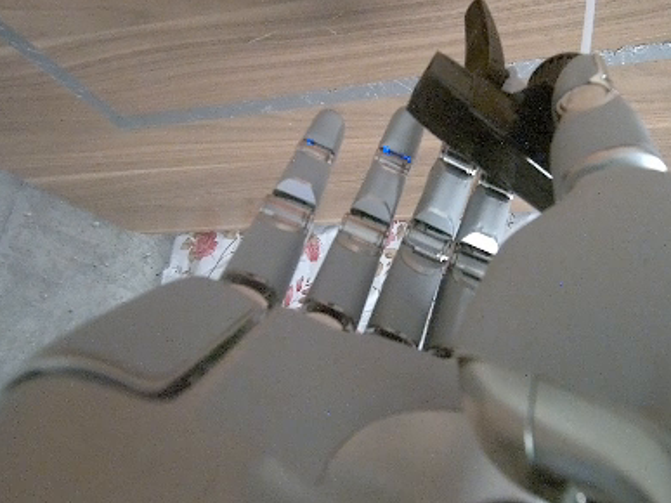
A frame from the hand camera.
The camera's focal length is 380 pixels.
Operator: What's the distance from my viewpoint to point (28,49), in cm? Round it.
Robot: Maybe 36 cm.
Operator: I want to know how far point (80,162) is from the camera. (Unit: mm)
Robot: That's 527 mm.
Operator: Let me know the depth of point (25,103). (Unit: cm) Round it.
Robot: Maybe 43 cm.
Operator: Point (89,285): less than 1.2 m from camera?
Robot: yes
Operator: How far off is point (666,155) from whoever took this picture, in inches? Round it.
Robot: 14 in.
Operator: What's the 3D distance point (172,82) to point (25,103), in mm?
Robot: Close to 155 mm.
